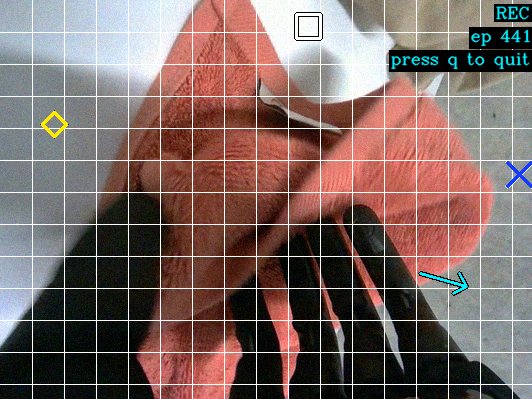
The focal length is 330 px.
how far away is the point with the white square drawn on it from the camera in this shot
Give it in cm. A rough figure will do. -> 18 centimetres or so.
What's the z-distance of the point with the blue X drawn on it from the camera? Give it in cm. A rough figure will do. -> Approximately 53 centimetres.
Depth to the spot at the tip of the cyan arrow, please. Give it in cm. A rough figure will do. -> It's about 59 centimetres away.
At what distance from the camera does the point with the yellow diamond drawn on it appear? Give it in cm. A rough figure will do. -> The depth is 11 centimetres.
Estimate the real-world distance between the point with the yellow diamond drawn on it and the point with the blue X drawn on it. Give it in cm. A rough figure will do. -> Straight line: 65 centimetres.
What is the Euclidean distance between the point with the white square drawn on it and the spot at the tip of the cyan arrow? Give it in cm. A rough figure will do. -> I'd say 60 centimetres.
